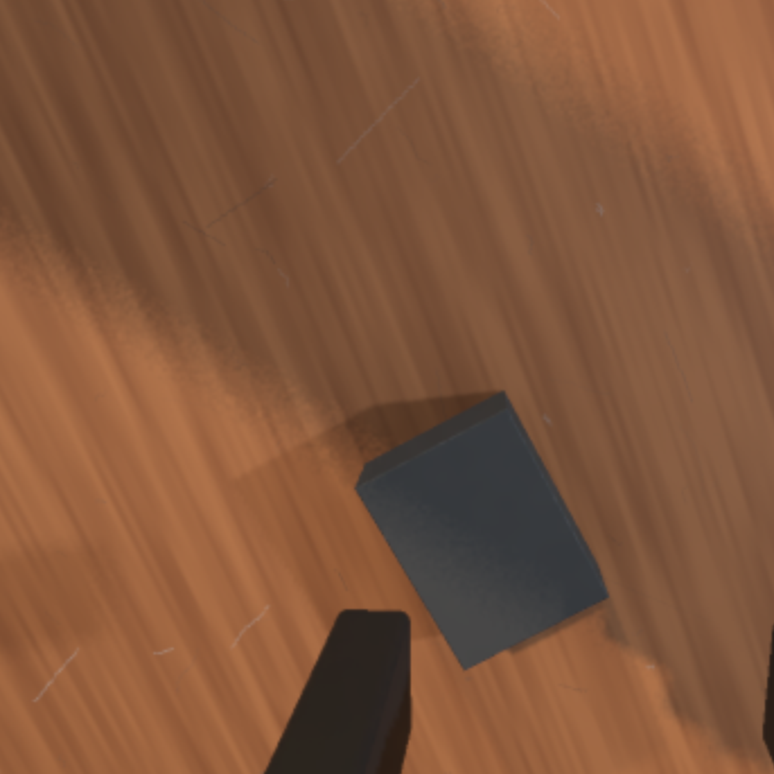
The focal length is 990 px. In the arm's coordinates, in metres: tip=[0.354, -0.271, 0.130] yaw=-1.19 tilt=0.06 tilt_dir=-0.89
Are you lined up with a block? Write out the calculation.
Block: at (481, 531)
Where the gripper would land: (552, 526)
Gap right in the picture ≈ -0.016 m
Gap up in the picture ≈ -0.001 m
Picture right, in the arm's axes = (cos(yaw), sin(yaw)) = (cos(-1.19), sin(-1.19)) = (0.372, -0.928)
Picture up, in the arm's axes = (-sin(yaw), cos(yaw)) = (0.928, 0.372)
Move = gap right × picture right + gap up × picture up = -0.016 × (0.372, -0.928) + (-0.001) × (0.928, 0.372) = (-0.007, 0.014) m
Goal = tip + move = (0.354, -0.271) + (-0.007, 0.014) = (0.347, -0.257) m
Distance to move = √((-0.007)² + 0.014²) = 0.016 m
Lined up (within 0.02 m)? 0.016 < 0.02, so yes
